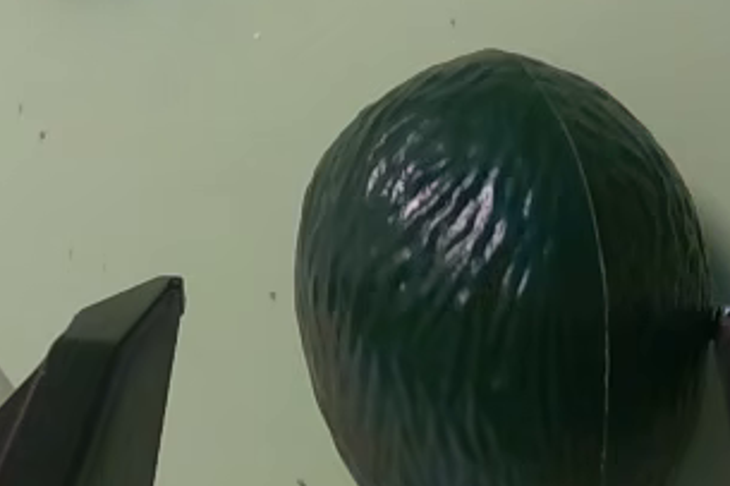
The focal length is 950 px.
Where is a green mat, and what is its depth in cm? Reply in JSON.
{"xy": [178, 178], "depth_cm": 21.8}
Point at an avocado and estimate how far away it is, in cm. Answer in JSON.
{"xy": [508, 357], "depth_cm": 11.6}
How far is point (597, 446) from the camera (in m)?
0.12
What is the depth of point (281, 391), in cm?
20.7
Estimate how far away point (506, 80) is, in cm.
12.3
